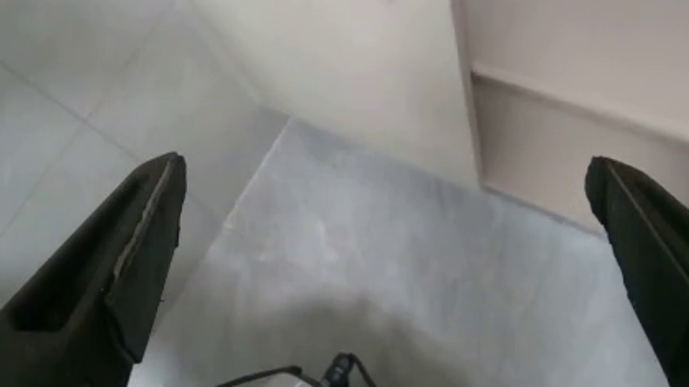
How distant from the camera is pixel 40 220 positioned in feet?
2.318

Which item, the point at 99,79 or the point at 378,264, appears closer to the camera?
the point at 99,79

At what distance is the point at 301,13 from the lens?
582 millimetres

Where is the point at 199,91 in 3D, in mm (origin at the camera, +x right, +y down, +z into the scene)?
(-227, -162, 845)

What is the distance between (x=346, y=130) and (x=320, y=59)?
0.718ft

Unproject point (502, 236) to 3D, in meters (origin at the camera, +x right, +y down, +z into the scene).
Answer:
(0.262, 0.071, 0.882)

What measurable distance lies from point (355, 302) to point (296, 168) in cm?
28.9

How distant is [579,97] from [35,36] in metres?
0.584

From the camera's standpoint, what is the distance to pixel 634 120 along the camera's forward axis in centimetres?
47.9

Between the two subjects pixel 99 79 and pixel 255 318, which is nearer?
pixel 99 79

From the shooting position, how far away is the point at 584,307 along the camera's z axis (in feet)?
2.657

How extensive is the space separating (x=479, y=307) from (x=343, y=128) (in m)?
0.359

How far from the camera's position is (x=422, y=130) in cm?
70.8

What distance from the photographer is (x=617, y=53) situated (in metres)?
0.505

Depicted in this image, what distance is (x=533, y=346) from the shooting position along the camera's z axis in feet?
2.664

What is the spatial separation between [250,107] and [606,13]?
608 millimetres

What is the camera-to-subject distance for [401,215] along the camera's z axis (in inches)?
37.32

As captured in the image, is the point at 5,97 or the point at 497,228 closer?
the point at 5,97

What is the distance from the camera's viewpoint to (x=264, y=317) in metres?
0.957

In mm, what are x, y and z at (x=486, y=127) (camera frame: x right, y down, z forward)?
(215, -101, 807)

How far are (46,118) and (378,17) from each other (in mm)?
426
